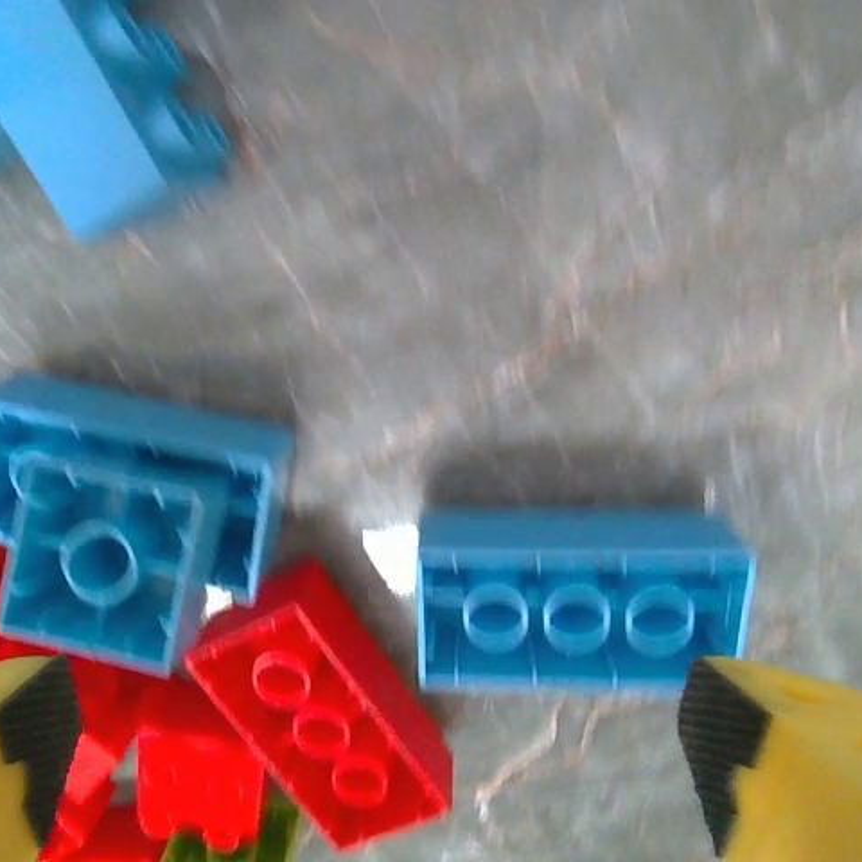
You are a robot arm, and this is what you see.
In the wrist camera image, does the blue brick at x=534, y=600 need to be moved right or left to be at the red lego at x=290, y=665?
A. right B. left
B
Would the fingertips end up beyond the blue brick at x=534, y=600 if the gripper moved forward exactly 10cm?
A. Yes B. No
A
